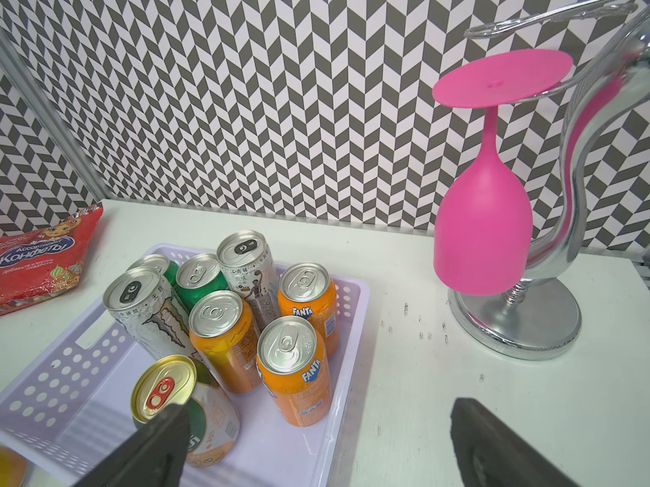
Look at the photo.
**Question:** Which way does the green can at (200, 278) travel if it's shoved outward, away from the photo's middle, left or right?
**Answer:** left

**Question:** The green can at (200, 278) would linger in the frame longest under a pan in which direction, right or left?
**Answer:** left

